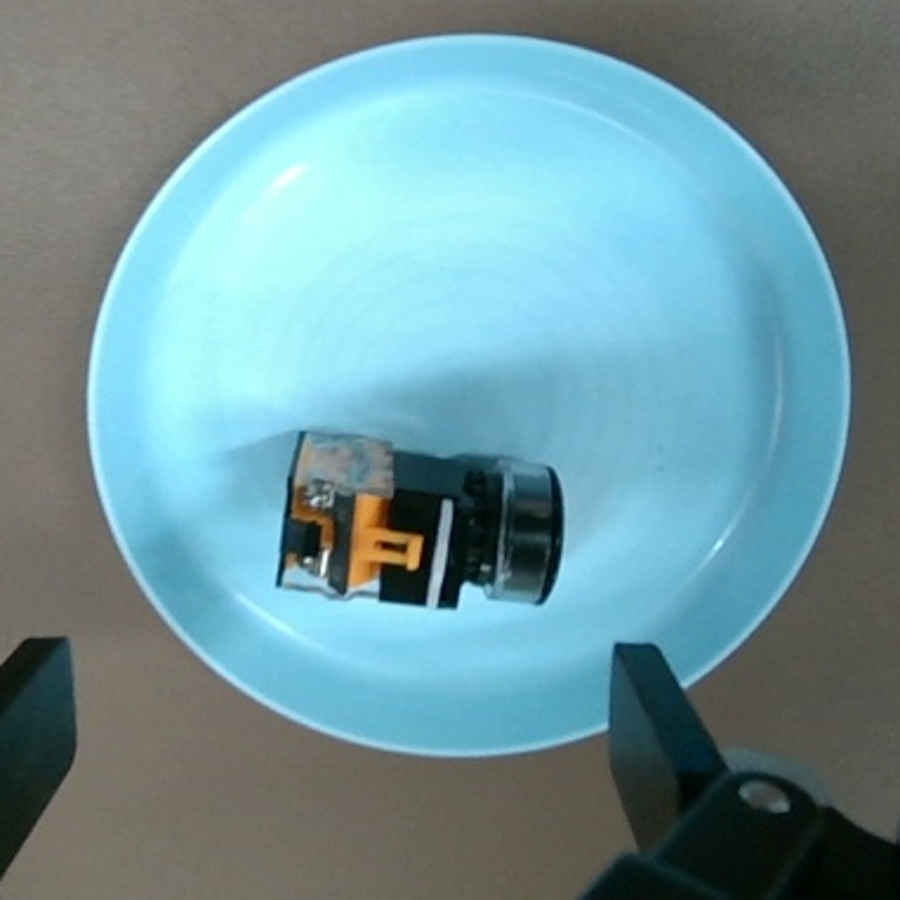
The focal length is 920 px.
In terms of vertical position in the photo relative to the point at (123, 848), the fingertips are further up.
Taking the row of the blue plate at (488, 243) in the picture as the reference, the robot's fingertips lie below it.
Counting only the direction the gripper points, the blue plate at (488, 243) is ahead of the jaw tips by 2.7in.
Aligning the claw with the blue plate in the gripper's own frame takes 1.3in right and 3.2in up.
